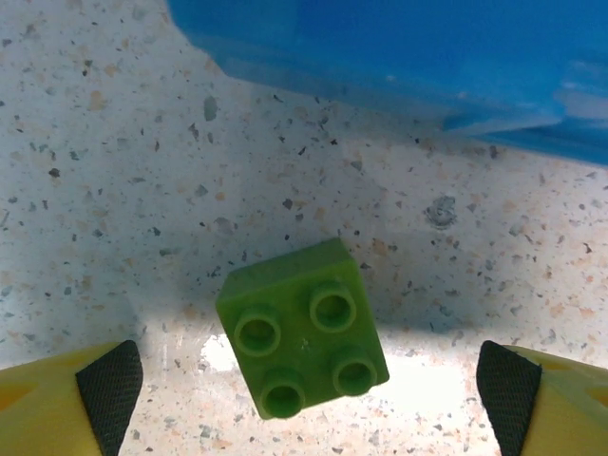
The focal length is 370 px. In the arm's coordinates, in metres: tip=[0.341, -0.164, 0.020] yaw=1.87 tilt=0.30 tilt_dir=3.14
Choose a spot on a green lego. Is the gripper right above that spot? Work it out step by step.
Green lego: at (294, 311)
Where the gripper would land: (308, 363)
Offset right in the image ~ -0.005 m
Offset up in the image ~ 0.019 m
Image right, in the arm's axes = (cos(yaw), sin(yaw)) = (cos(1.87), sin(1.87)) = (-0.295, 0.956)
Image up, in the arm's axes = (-sin(yaw), cos(yaw)) = (-0.956, -0.295)
Move = offset right * image right + offset up * image up = -0.005 * (-0.295, 0.956) + 0.019 * (-0.956, -0.295) = (-0.017, -0.010) m
New position = tip + move = (0.341, -0.164) + (-0.017, -0.010) = (0.324, -0.174) m
Length of the move = sqrt((-0.017)**2 + (-0.010)**2) = 0.01972 m
Lined up (within 0.02 m)? 0.01972 < 0.02, so yes
